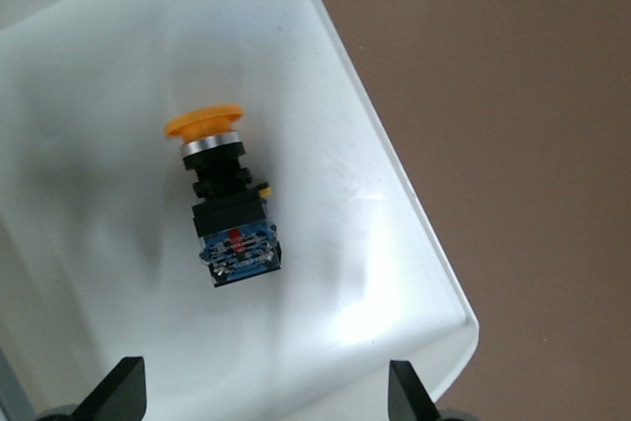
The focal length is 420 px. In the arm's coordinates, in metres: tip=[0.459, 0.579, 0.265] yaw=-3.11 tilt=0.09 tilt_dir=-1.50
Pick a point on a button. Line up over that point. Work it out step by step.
Button: pixel (223, 201)
Spot straight below the gripper: (277, 326)
Gap right in the picture ≈ -0.022 m
Gap up in the picture ≈ 0.068 m
Picture right, in the arm's axes = (cos(yaw), sin(yaw)) = (cos(-3.11), sin(-3.11)) = (-1.000, -0.032)
Picture up, in the arm's axes = (-sin(yaw), cos(yaw)) = (0.032, -1.000)
Move = gap right × picture right + gap up × picture up = -0.022 × (-1.000, -0.032) + 0.068 × (0.032, -1.000) = (0.024, -0.067) m
New position = tip + move = (0.459, 0.579) + (0.024, -0.067) = (0.483, 0.512) m
Length of the move = √(0.024² + (-0.067)²) = 0.071 m
Lined up already (within 0.02 m)? 0.071 ≥ 0.02, so no
